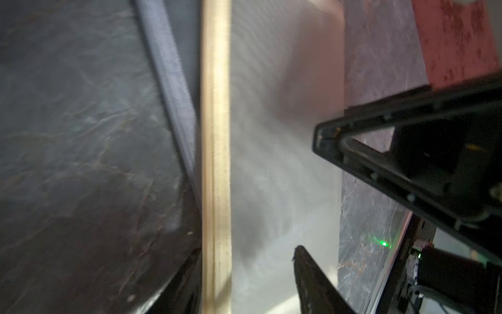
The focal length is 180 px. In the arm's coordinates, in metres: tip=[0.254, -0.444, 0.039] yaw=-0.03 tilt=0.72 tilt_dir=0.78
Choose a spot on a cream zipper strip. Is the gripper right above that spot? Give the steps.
Cream zipper strip: pixel (217, 163)
Where the gripper would land: (229, 238)
Error right in the image ≈ -0.015 m
Error up in the image ≈ 0.047 m
Image right, in the arm's axes = (cos(yaw), sin(yaw)) = (cos(-0.03), sin(-0.03)) = (1.000, -0.030)
Image up, in the arm's axes = (-sin(yaw), cos(yaw)) = (0.030, 1.000)
Move = error right · image right + error up · image up = -0.015 · (1.000, -0.030) + 0.047 · (0.030, 1.000) = (-0.014, 0.047) m
Target = tip + move = (0.254, -0.444) + (-0.014, 0.047) = (0.240, -0.397) m
Distance to move = √((-0.014)² + 0.047²) = 0.049 m
Lined up (within 0.02 m)? 0.049 ≥ 0.02, so no
